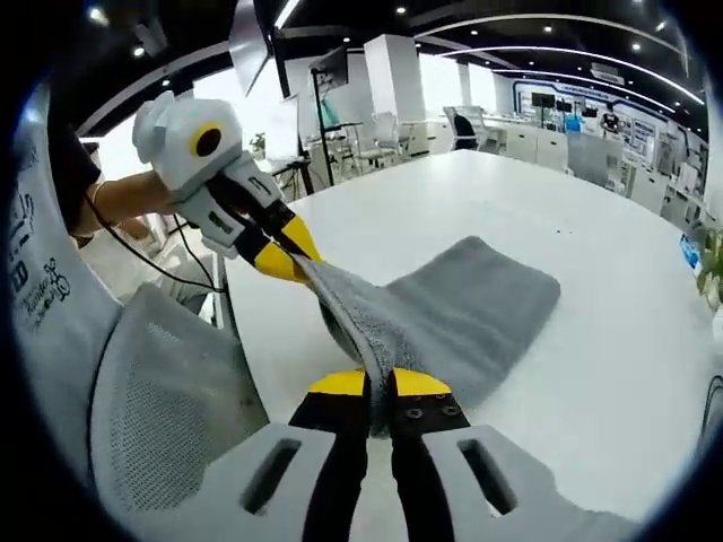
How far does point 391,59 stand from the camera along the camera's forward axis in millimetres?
3138

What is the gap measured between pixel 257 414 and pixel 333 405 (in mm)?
224

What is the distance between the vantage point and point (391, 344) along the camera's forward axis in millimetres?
129

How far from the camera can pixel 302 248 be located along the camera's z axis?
0.186 meters

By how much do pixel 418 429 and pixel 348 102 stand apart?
5.243 meters

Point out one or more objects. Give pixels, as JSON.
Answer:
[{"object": "table", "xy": [588, 226]}, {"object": "mesh chair", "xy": [158, 396]}]

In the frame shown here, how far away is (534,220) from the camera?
0.444 m

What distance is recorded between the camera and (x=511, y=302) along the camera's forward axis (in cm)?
27.9

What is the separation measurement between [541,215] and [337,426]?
596 millimetres

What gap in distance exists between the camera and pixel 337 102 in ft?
13.020

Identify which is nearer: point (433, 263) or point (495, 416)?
point (495, 416)

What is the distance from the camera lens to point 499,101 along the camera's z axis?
16.088 feet

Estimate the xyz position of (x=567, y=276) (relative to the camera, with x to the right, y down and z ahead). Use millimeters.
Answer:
(316, 20, 297)

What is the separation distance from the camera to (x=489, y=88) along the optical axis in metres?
4.741

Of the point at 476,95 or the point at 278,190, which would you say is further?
the point at 476,95

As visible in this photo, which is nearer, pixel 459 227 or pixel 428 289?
pixel 428 289

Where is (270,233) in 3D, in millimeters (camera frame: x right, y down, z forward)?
(-87, -26, 187)

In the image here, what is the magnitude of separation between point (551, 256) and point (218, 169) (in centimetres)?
48.4
